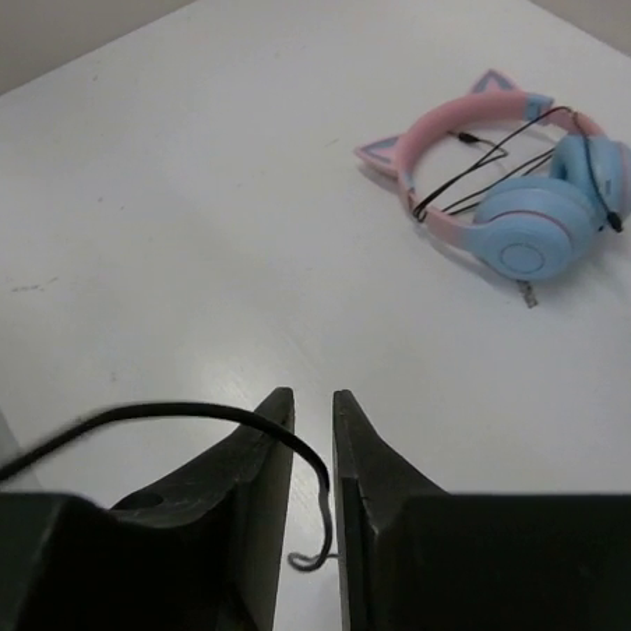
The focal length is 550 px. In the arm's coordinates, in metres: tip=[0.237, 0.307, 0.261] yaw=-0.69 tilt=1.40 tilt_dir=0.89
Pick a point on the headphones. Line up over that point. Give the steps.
Headphones: pixel (536, 224)
Where the gripper would land: (348, 548)
Error right in the picture ≈ 0.140 m
Error up in the picture ≈ 0.206 m
Picture right, in the arm's axes = (cos(yaw), sin(yaw)) = (cos(-0.69), sin(-0.69)) = (0.771, -0.637)
Picture up, in the arm's axes = (-sin(yaw), cos(yaw)) = (0.637, 0.771)
Move = error right * picture right + error up * picture up = 0.140 * (0.771, -0.637) + 0.206 * (0.637, 0.771) = (0.239, 0.070) m
New position = tip + move = (0.237, 0.307) + (0.239, 0.070) = (0.476, 0.377) m
Distance to move = sqrt(0.239^2 + 0.070^2) = 0.249 m
Lined up already (within 0.02 m)? 0.249 >= 0.02, so no
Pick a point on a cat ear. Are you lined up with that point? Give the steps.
Cat ear: pixel (379, 154)
Where the gripper would land: (348, 548)
Error right in the picture ≈ 0.032 m
Error up in the picture ≈ 0.331 m
Picture right, in the arm's axes = (cos(yaw), sin(yaw)) = (cos(-0.69), sin(-0.69)) = (0.771, -0.637)
Picture up, in the arm's axes = (-sin(yaw), cos(yaw)) = (0.637, 0.771)
Move = error right * picture right + error up * picture up = 0.032 * (0.771, -0.637) + 0.331 * (0.637, 0.771) = (0.236, 0.235) m
New position = tip + move = (0.237, 0.307) + (0.236, 0.235) = (0.473, 0.542) m
Distance to move = sqrt(0.236^2 + 0.235^2) = 0.333 m
Lined up (within 0.02 m)? 0.333 >= 0.02, so no
